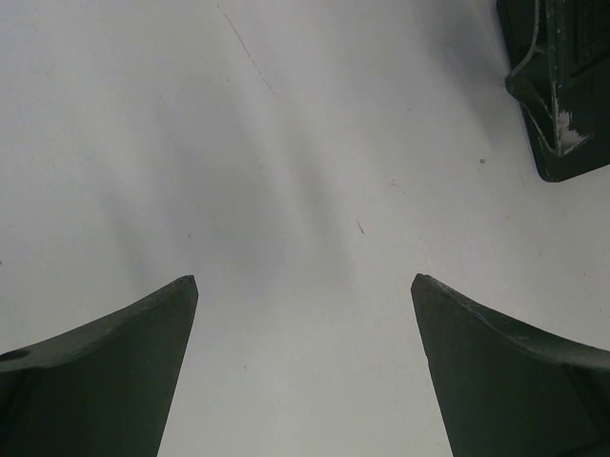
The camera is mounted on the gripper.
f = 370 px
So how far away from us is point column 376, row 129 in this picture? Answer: roughly 10.4 inches
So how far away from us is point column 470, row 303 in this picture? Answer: roughly 4.3 inches
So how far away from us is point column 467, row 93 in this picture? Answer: roughly 10.7 inches
